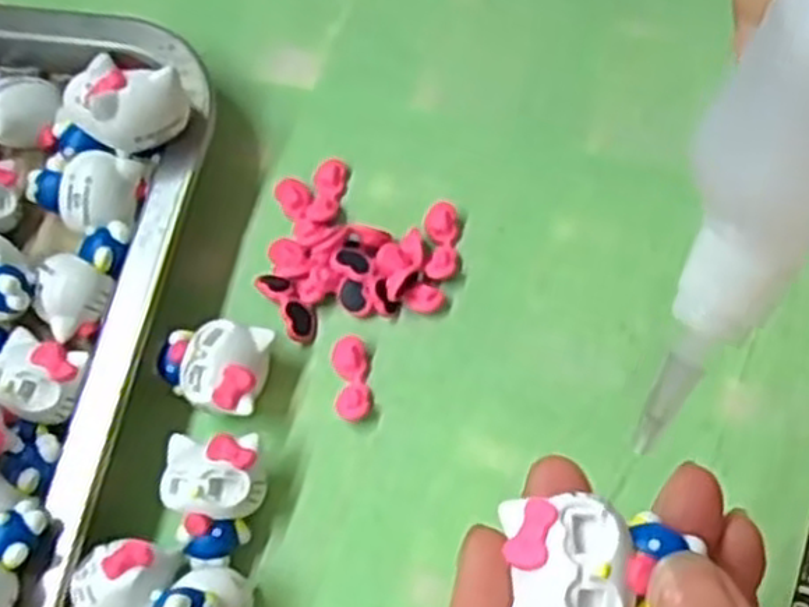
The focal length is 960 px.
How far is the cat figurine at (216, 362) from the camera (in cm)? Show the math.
Edge pixels: (160, 351), (268, 377)
Physical span: about 3.0 cm
Span in the image = sqrt((268 - 160)^2 + (377 - 351)^2) = 111 px
Depth = focal length * physical span / span in the image = 960 * 3.0 / 111 = 25.9 cm
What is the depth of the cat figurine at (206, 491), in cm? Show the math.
Edge pixels: (217, 433), (217, 562)
Physical span: about 3.4 cm
Span in the image = 562 - 433 = 129 px
Depth = focal length * physical span / span in the image = 960 * 3.4 / 129 = 25.3 cm
